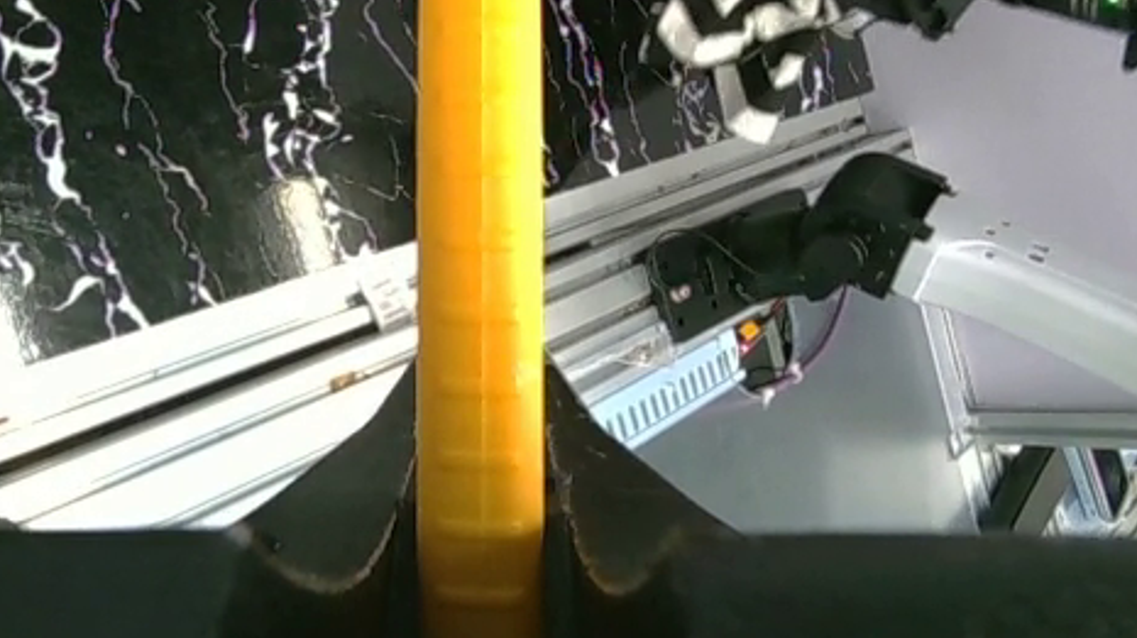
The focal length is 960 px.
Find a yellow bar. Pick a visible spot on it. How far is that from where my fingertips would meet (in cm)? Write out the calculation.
Where the fingertips would meet: at (492, 370), depth ≈ 14.9 cm
Yellow bar: at (482, 84), depth ≈ 8.2 cm
Ahead = object depth - fingertip depth = 8.2 - 14.9 = -6.7 cm
Right of the fingertips ≈ 0.0 cm
Down from the fingertips ≈ -3.3 cm
Straight-line distance = sqrt(ahead^2 + right^2 + down^2) = sqrt((-6.7)^2 + 0.0^2 + (-3.3)^2) = 7.5 cm
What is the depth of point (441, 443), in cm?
8.1
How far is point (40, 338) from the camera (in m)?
0.405
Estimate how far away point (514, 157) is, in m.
0.082
